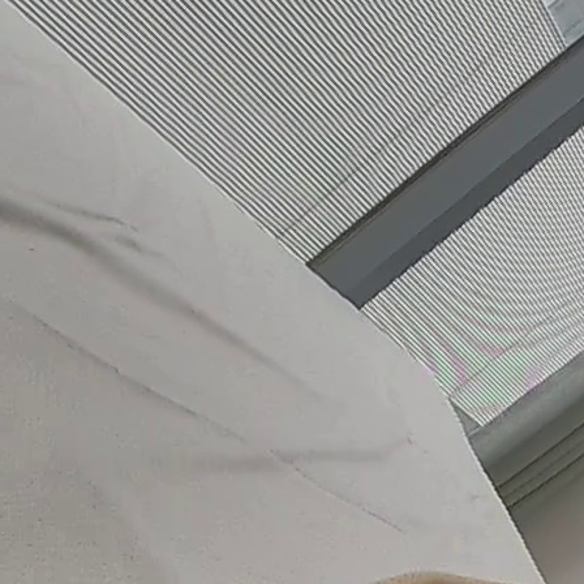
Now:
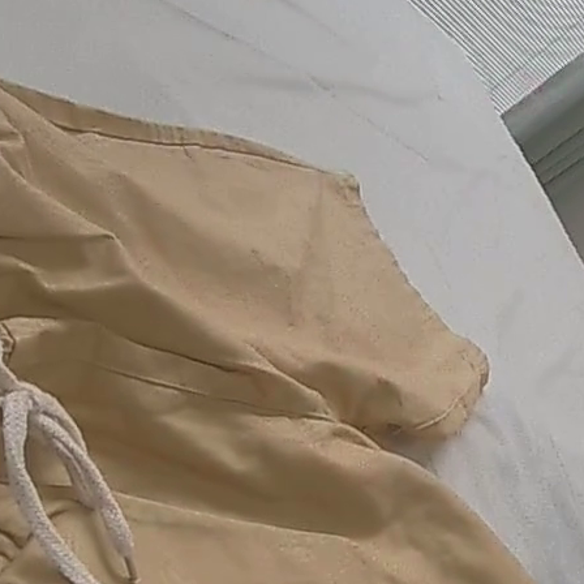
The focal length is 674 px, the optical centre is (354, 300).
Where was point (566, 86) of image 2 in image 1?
[534, 409]
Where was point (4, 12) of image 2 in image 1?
out of view
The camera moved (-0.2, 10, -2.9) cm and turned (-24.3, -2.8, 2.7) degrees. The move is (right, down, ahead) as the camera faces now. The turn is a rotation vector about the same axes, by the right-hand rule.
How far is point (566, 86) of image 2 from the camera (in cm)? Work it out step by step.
In image 1: (534, 409)
Lens distortion: too large to triangulate
Depth by eye ≈ 190.2 cm
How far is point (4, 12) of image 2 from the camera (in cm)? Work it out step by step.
In image 1: out of view, so can't triangulate
Depth by eye ≈ 37.3 cm
